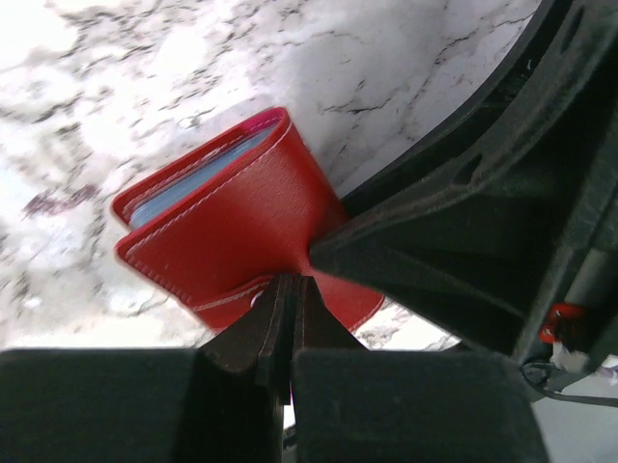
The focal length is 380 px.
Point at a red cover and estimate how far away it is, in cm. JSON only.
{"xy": [245, 227], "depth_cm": 13.4}
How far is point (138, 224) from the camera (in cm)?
13.6
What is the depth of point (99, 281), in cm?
15.8
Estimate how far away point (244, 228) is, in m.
0.134
